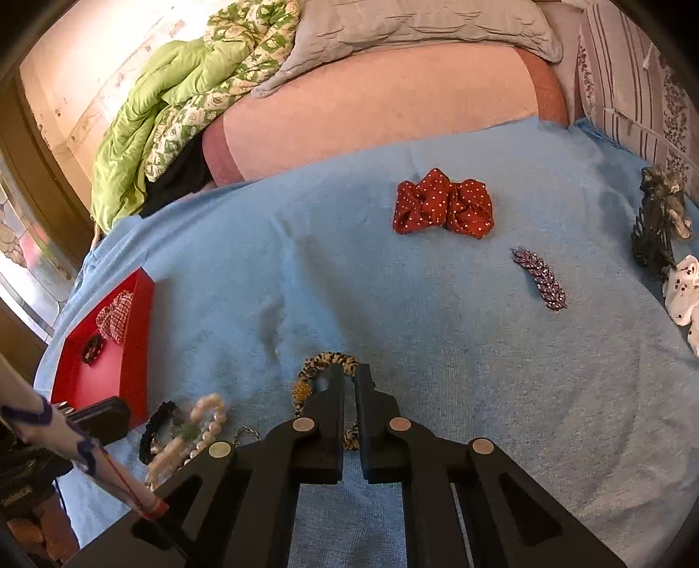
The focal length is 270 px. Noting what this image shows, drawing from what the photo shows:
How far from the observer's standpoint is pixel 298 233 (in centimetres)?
28.4

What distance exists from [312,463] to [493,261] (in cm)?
18.7

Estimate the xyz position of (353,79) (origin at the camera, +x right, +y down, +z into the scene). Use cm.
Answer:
(1.6, -40.4, 36.3)

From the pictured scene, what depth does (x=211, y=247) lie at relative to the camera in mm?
340

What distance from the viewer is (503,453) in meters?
0.062

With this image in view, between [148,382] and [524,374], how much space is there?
1.050 ft

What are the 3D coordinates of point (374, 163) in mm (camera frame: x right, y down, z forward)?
(43, -202, 356)

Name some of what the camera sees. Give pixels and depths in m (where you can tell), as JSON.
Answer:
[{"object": "pink bolster", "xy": [385, 109], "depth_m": 0.388}, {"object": "grey pillow", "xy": [415, 22]}, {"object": "green quilt", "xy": [175, 114], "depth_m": 0.449}, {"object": "blue blanket", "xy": [437, 306], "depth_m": 0.175}, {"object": "patterned glass window", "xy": [27, 258]}]

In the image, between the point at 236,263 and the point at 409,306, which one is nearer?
the point at 409,306

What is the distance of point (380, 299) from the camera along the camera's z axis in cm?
19.4

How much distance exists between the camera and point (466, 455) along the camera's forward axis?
0.224 feet

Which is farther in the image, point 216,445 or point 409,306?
point 409,306

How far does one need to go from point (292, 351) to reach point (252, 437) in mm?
67

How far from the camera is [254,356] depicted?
19.5 centimetres

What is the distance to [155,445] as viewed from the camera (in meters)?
0.155

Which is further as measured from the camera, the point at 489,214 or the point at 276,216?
the point at 276,216

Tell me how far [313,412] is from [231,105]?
61.0cm

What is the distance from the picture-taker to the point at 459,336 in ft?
0.513
